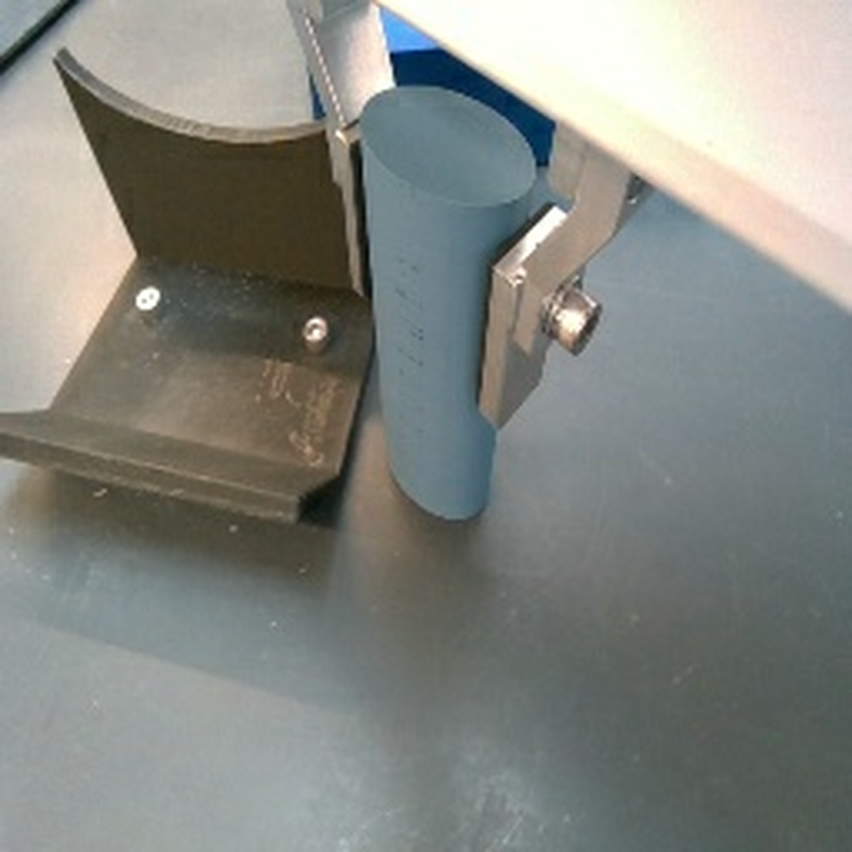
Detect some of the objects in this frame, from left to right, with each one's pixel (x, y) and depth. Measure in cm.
1. black plastic holder: [227, 367], 20.9 cm
2. blue plastic box: [417, 61], 23.7 cm

